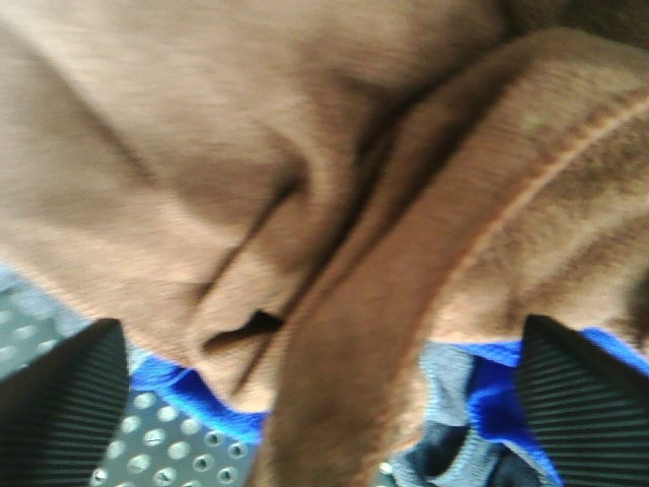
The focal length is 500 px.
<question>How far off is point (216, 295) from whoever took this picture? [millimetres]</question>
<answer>162</answer>
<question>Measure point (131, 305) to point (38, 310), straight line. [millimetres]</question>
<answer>47</answer>
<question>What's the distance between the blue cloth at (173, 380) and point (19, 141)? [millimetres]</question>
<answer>107</answer>
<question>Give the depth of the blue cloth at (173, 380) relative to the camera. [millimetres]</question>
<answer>199</answer>
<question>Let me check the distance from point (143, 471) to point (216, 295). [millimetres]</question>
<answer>76</answer>
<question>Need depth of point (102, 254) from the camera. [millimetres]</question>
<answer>164</answer>
